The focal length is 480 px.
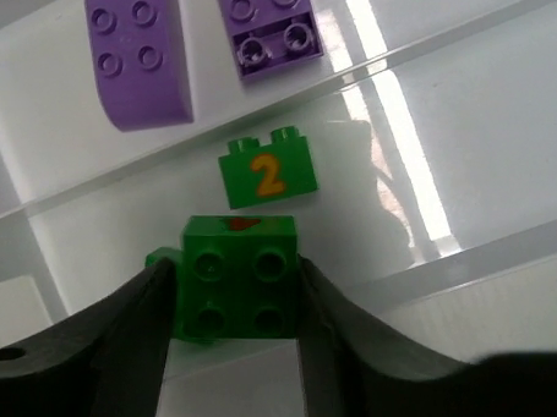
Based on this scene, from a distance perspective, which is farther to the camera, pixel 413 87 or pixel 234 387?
pixel 234 387

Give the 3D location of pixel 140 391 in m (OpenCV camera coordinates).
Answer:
(-0.031, 0.041, 0.106)

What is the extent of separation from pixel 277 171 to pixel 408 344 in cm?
9.0

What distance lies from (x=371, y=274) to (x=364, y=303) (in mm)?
13

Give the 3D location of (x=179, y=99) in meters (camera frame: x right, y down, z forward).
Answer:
(-0.038, -0.041, 0.182)

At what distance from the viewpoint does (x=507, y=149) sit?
7.30 inches

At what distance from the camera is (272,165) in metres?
0.164

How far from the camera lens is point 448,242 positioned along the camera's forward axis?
7.54 inches

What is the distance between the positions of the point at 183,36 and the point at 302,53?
0.174ft

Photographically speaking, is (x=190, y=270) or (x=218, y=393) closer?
(x=190, y=270)

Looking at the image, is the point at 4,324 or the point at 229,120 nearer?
the point at 229,120

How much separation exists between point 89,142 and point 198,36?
0.065m

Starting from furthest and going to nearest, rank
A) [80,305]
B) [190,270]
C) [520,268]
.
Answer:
[80,305]
[520,268]
[190,270]

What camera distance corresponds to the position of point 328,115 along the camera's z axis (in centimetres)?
19.1

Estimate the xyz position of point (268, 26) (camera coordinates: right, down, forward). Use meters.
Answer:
(-0.004, -0.065, 0.172)

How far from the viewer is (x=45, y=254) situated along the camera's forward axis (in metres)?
0.211

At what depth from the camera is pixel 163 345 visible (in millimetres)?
133

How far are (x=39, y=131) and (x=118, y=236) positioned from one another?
0.189 feet

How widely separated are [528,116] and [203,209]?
131 mm

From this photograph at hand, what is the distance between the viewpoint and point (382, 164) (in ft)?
0.626

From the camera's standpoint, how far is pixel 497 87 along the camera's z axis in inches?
7.21

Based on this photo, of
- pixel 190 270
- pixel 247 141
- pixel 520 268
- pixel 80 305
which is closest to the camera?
pixel 190 270

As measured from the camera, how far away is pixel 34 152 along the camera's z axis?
206mm
